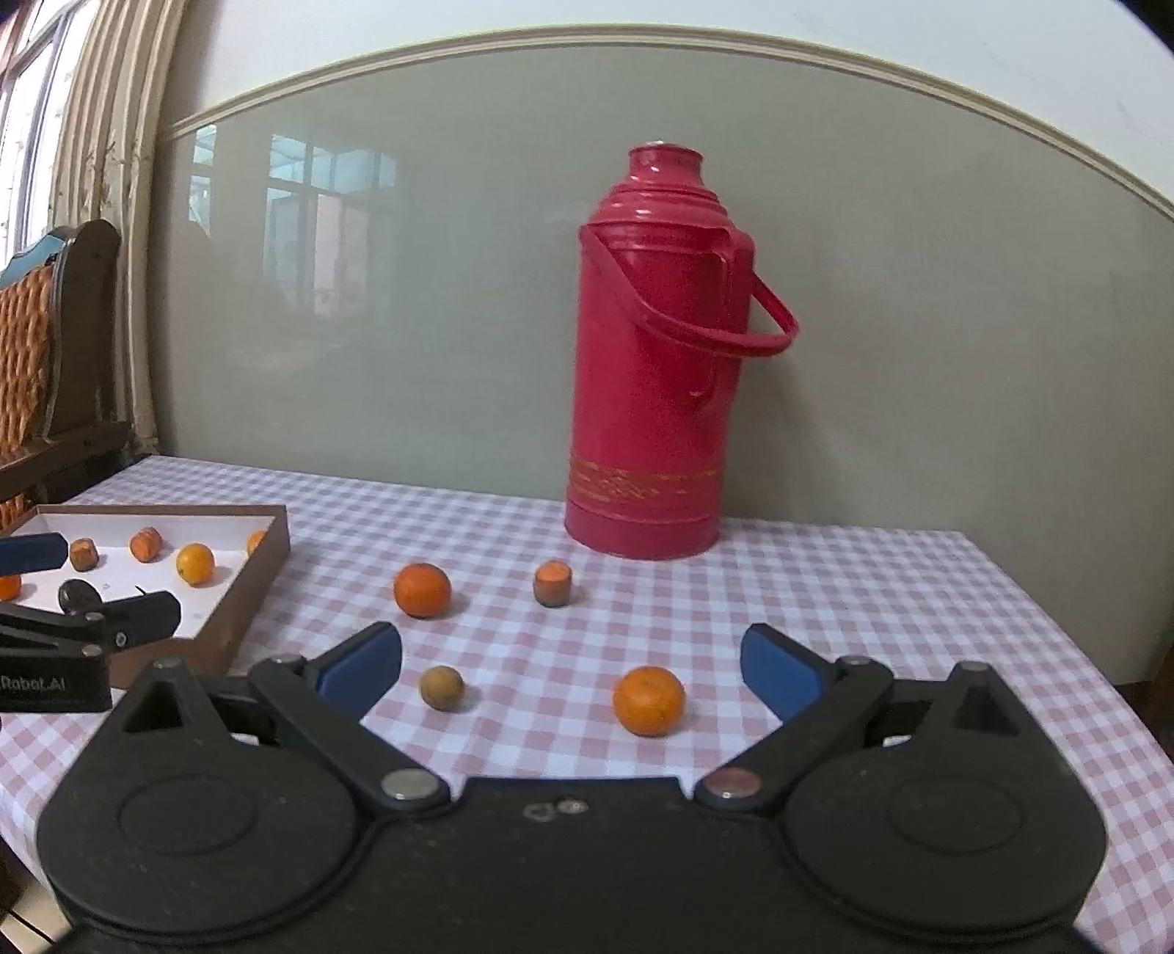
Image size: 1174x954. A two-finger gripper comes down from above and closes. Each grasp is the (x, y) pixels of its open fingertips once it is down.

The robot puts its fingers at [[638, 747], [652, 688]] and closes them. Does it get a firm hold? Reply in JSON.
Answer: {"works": true}

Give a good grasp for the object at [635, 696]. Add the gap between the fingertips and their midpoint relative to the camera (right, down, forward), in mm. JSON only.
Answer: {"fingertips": [[594, 705], [699, 725]], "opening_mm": 59, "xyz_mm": [39, 120, 283]}

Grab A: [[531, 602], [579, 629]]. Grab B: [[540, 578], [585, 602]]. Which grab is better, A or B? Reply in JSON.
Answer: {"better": "B", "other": "slips"}

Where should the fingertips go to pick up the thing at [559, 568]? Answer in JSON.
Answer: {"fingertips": [[528, 591], [576, 600]]}

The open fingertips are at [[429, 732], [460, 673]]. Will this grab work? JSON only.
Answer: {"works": true}

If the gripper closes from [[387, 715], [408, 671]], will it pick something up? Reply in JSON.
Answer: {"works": false, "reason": "misses"}

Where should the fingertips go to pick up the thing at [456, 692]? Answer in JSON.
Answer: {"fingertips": [[391, 698], [495, 708]]}

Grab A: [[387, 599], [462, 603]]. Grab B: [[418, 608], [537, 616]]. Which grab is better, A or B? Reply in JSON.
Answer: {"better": "A", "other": "finger_hits_object"}

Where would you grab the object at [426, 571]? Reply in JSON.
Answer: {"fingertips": [[375, 597], [474, 605]]}

